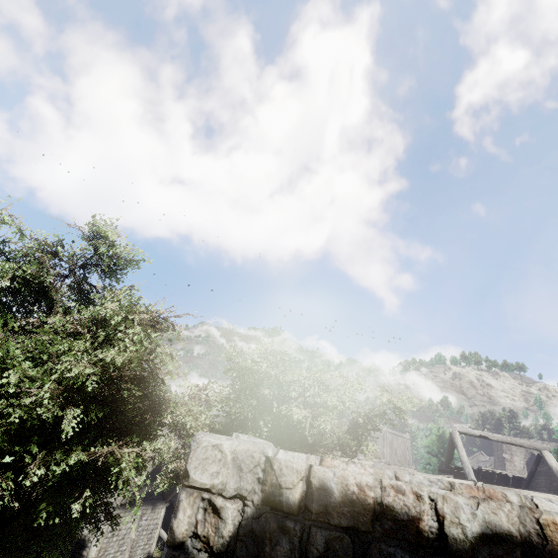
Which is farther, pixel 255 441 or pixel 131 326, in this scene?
pixel 131 326

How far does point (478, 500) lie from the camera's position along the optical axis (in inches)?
90.0

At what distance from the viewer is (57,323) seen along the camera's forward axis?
231 inches

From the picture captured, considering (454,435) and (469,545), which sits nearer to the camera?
(469,545)

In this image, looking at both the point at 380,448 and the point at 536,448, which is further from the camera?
the point at 380,448

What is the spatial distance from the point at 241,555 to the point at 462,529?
171cm

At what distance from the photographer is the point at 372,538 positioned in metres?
2.34

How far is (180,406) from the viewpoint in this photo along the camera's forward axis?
22.7 ft

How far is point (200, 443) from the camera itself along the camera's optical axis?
9.96 feet

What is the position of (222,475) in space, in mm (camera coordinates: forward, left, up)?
(2827, 499, -1772)

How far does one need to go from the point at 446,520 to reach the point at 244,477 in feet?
5.38

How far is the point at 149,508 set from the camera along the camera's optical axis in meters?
19.7

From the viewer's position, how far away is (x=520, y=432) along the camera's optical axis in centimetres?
6462

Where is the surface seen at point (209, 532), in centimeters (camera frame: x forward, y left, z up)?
(265, 58, -215)

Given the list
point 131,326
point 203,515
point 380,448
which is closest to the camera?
point 203,515

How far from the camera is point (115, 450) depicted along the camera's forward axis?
5750 millimetres

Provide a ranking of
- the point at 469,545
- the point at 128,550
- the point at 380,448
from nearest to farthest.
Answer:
the point at 469,545, the point at 128,550, the point at 380,448

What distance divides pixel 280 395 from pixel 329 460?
28.7 ft

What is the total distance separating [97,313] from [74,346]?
0.67 metres

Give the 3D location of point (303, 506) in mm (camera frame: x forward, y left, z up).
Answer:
(2568, -208, -1879)

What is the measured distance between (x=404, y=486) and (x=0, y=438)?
5936 mm

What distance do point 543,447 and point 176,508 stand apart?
78.9ft

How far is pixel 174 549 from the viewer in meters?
2.66
